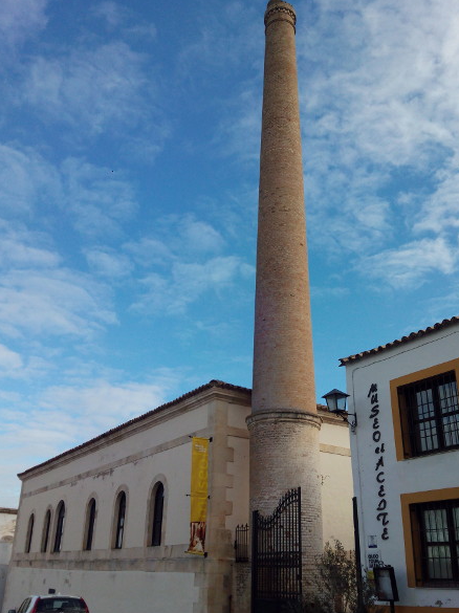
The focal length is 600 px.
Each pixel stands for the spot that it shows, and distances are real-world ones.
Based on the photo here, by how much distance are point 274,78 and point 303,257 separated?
727 centimetres

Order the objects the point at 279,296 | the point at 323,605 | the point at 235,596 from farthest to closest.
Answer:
the point at 279,296 > the point at 235,596 > the point at 323,605

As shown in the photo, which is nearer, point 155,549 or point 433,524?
point 433,524

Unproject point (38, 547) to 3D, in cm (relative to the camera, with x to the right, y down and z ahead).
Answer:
(-881, 1111, 2779)

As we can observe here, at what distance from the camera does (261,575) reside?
14.1m

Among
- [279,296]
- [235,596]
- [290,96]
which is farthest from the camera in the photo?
[290,96]

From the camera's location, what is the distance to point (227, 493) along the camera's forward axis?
16.1 meters

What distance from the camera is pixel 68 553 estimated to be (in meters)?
24.0

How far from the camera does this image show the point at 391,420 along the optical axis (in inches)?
469

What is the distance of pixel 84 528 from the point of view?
2314 cm

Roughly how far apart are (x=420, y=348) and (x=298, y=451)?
17.0 feet

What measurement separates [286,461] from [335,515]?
4.17 meters

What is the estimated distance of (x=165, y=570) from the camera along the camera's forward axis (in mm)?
16855

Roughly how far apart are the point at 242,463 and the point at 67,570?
439 inches

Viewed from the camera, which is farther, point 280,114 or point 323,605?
point 280,114

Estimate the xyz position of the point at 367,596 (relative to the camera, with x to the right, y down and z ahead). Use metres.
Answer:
(2.14, 4.50, 9.24)

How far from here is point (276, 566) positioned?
13441 millimetres

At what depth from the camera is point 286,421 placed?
15781 millimetres

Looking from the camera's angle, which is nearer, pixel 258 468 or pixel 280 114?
pixel 258 468

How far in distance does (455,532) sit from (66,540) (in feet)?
61.4

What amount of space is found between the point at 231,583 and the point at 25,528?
61.5ft

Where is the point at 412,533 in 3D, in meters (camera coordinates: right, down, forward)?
(3.30, 4.11, 10.77)

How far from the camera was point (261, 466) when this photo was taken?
50.8 ft
